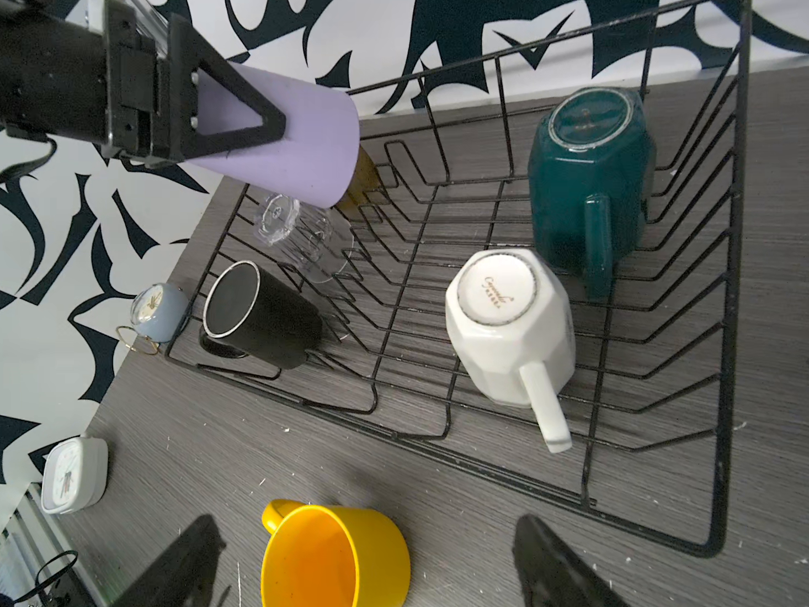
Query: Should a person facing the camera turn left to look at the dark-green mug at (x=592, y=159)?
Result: yes
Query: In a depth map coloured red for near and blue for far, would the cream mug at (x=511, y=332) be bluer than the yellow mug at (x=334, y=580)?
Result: no
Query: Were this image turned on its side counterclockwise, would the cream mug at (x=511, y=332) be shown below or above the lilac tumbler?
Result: above
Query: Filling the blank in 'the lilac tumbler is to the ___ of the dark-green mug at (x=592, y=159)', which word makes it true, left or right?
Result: left
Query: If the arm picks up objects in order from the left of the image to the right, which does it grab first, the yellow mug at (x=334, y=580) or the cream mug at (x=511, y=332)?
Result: the yellow mug
